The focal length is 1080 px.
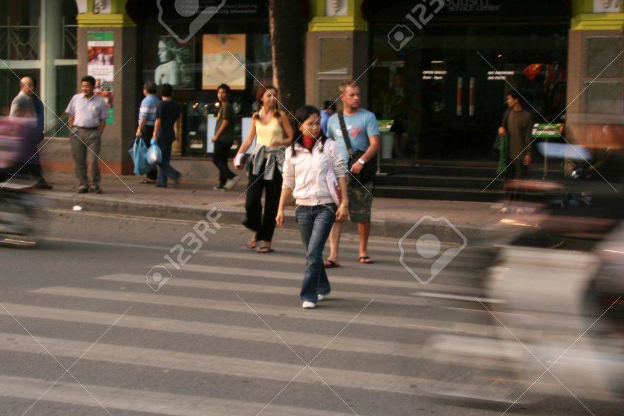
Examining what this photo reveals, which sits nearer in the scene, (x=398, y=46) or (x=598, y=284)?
(x=598, y=284)

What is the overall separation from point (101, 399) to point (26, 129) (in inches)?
236

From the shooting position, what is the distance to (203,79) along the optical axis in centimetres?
1999

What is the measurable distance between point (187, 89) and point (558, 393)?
14965mm

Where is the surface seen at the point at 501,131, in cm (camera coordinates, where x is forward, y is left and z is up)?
(1600, -279, 113)

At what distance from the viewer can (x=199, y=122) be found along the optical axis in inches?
792

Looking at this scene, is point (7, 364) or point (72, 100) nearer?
point (7, 364)

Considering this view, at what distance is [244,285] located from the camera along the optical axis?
32.1 feet

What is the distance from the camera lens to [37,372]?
6.57m

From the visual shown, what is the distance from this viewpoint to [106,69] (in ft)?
66.2

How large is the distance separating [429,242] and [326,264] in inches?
117

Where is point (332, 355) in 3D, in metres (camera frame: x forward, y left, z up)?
(7.14, -0.13, -0.98)

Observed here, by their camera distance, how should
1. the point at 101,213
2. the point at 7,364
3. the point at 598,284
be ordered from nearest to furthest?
1. the point at 598,284
2. the point at 7,364
3. the point at 101,213

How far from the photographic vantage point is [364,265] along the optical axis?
11.3 metres

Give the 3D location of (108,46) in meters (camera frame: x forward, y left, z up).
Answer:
(20.16, 3.78, 2.99)

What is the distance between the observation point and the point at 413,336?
7.82 metres

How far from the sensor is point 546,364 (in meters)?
5.82

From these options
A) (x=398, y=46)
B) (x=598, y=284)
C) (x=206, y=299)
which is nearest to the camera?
(x=598, y=284)

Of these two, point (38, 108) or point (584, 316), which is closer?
point (584, 316)

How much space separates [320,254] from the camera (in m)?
8.70

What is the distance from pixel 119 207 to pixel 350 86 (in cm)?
565

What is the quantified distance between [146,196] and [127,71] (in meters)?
4.51

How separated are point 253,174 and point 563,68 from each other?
7899 millimetres
